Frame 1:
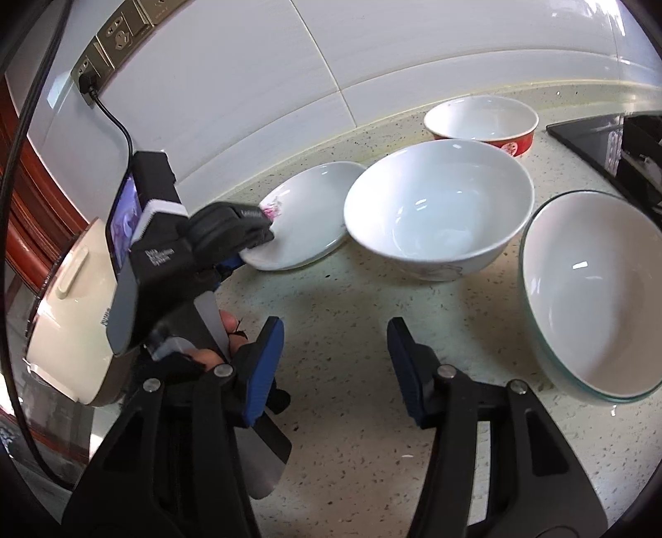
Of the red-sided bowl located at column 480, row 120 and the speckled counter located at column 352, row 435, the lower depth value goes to the speckled counter.
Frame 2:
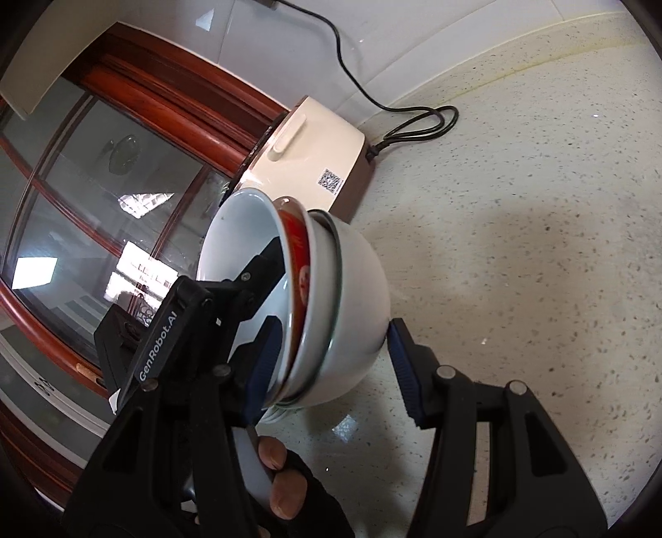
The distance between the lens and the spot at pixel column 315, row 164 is 31.9 cm.
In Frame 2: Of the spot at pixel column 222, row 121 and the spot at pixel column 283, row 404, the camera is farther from the spot at pixel column 222, row 121.
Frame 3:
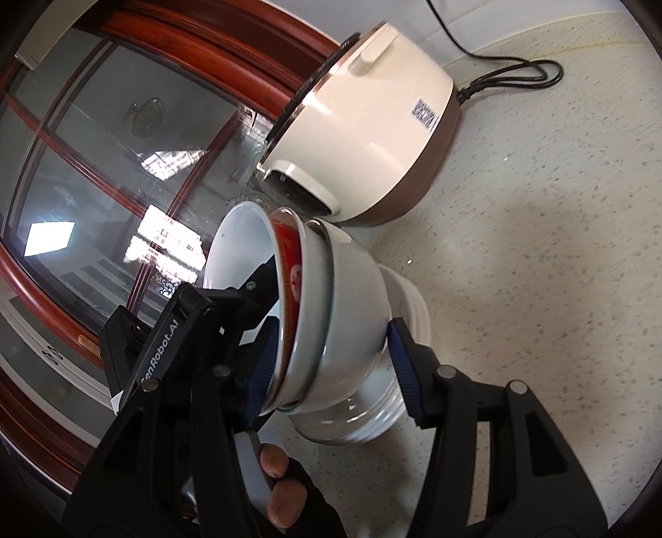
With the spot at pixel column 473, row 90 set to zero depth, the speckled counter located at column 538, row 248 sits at -10.1 cm.
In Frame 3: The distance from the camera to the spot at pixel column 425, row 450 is 12.2 cm.
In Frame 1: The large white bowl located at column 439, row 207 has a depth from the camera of 16.9 cm.
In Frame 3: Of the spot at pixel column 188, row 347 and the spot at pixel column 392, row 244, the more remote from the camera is the spot at pixel column 392, row 244.
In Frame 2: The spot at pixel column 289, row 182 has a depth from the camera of 30.9 cm.
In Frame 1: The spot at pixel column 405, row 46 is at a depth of 21.1 cm.
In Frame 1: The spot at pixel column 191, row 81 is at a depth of 22.0 cm.
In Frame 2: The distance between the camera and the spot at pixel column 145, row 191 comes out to 48.1 cm.
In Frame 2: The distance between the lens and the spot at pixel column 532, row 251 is 12.9 cm.
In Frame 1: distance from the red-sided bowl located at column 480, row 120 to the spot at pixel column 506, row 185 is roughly 13.1 cm
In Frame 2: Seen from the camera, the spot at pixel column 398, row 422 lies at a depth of 14.8 cm.
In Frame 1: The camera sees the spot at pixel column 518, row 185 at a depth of 11.2 cm.
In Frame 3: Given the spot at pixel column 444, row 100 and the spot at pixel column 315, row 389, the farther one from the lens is the spot at pixel column 444, row 100.
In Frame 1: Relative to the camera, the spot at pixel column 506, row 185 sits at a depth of 12.4 cm.
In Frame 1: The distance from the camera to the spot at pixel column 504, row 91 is 22.9 cm.
